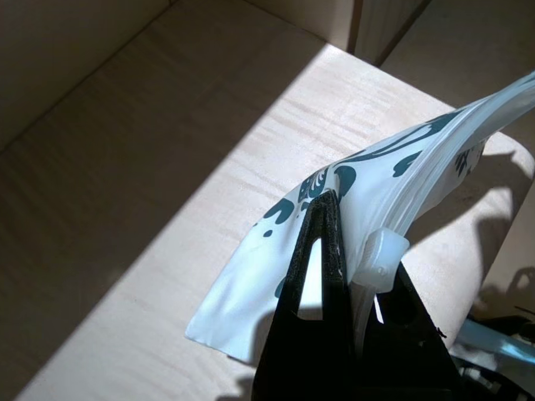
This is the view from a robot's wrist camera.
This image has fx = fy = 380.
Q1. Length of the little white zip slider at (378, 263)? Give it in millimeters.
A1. Around 14 millimeters long.

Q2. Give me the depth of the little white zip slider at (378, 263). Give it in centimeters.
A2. I'd say 8 centimeters.

